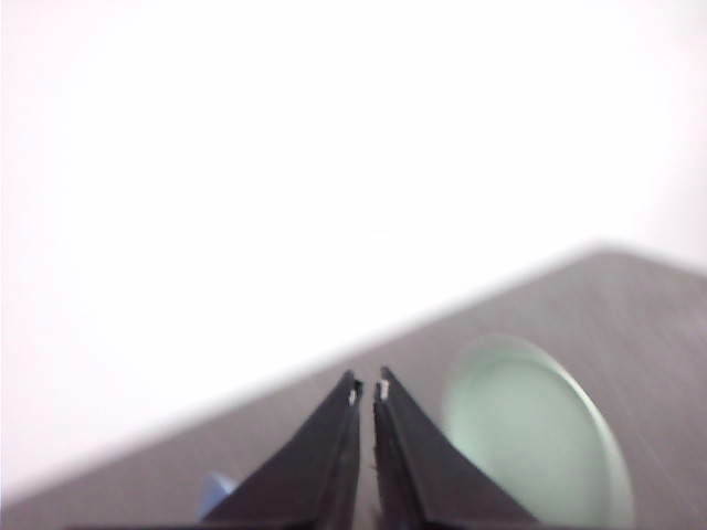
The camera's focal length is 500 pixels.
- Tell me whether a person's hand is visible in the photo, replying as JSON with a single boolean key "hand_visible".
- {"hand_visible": false}
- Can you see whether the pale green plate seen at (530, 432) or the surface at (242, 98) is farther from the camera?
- the surface at (242, 98)
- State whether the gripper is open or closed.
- Nearly closed
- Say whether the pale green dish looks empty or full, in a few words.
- Empty
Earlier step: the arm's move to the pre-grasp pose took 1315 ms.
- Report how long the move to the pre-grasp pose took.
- 1315 ms
